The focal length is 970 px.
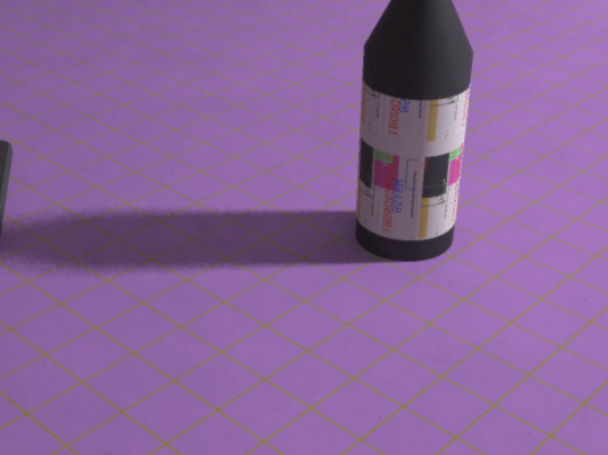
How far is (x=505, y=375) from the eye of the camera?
484 millimetres

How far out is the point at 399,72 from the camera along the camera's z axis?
0.52m

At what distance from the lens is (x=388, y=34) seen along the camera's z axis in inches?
20.44

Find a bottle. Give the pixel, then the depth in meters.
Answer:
[414,114], 0.526 meters

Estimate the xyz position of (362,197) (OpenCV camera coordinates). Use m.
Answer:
(0.035, -0.018, 0.573)

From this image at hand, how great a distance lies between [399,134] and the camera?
0.53m

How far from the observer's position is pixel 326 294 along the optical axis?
544 mm

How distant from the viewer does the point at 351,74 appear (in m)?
0.83

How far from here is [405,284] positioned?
21.78 inches

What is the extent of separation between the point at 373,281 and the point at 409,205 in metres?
0.05

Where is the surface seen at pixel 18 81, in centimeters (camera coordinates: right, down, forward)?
(-23.2, -11.9, 80.2)

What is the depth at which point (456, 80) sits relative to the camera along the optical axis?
1.715 ft
